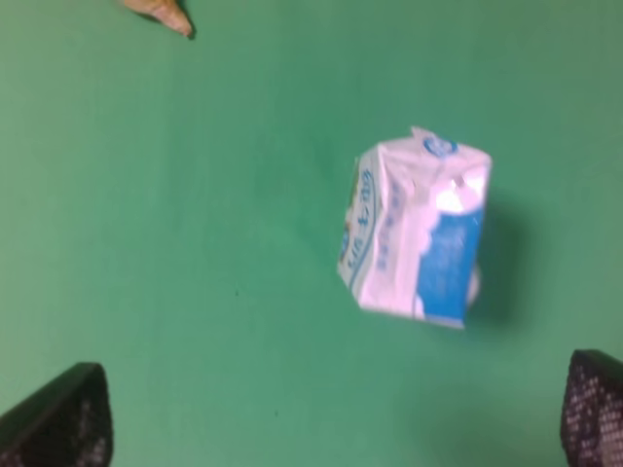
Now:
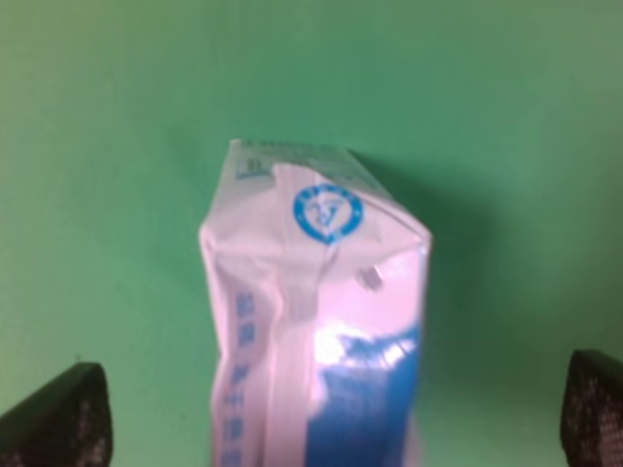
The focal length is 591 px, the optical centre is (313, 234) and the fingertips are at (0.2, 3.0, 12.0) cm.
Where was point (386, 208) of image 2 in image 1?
[468, 147]
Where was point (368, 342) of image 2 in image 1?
[455, 216]
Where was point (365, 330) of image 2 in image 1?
[454, 209]
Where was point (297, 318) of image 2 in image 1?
[419, 202]
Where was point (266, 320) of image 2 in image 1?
[404, 199]
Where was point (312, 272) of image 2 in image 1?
[430, 175]
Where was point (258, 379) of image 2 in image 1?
[397, 229]
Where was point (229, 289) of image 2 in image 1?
[389, 178]
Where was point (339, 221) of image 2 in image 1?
[445, 149]
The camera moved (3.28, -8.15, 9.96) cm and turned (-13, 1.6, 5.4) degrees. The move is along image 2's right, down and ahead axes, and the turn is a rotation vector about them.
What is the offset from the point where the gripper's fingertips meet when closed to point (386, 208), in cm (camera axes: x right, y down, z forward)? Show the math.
Match in image 1: (468, 147)
Lens distortion: small
With the camera's turn undone = (468, 147) rotated by (13, -1.6, -5.4) degrees = (444, -11)
Shift in y = -11 - 208 = -219 px
Pixels from centre = -11 - 234 = -245 px
Depth = (focal length × move down - pixels from centre × move ahead) / shift = (591 × (-8.15) - (-245) × 9.96) / (-219) = (-4816.65 - (-2440.2)) / (-219) = -2376.45 / (-219) = 10.9 cm
Right of the camera = (x - centre x) × depth / focal length = (386 - 313) × 10.9 / 591 = 1.3 cm
Down from the camera = (y - centre y) × depth / focal length = (208 - 234) × 10.9 / 591 = -0.5 cm
From the fingertips = (right, down, depth) - fingertips = (1.3, -0.5, 10.9) - (0.2, 3.0, 12.0) = (1.1, -3.5, -1.1) cm
Between the fingers? no
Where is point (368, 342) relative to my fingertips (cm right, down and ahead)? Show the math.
Match in image 1: (455, 216)
Lens distortion: small
With the camera's turn undone = (455, 216) rotated by (13, -1.6, -5.4) degrees = (434, 66)
Shift in y = 66 - 342 = -276 px
Pixels from centre = 66 - 234 = -168 px
Depth = (focal length × move down - pixels from centre × move ahead) / shift = (591 × (-8.15) - (-168) × 9.96) / (-276) = (-4816.65 - (-1673.28)) / (-276) = -3143.37 / (-276) = 11.4 cm
Right of the camera = (x - centre x) × depth / focal length = (368 - 313) × 11.4 / 591 = 1.1 cm
Down from the camera = (y - centre y) × depth / focal length = (342 - 234) × 11.4 / 591 = 2.1 cm
From the fingertips = (right, down, depth) - fingertips = (1.1, 2.1, 11.4) - (0.2, 3.0, 12.0) = (0.9, -0.9, -0.6) cm
Between the fingers? maybe
